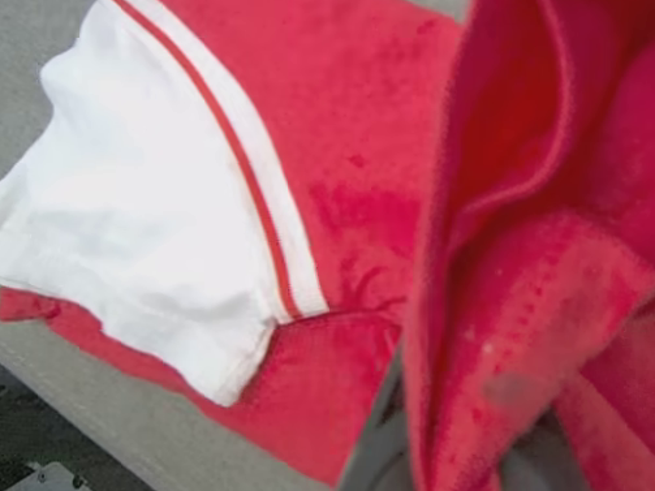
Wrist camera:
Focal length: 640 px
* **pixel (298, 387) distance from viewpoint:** 216 mm
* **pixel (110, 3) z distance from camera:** 268 mm
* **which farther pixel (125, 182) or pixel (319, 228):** pixel (125, 182)
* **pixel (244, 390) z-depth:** 226 mm
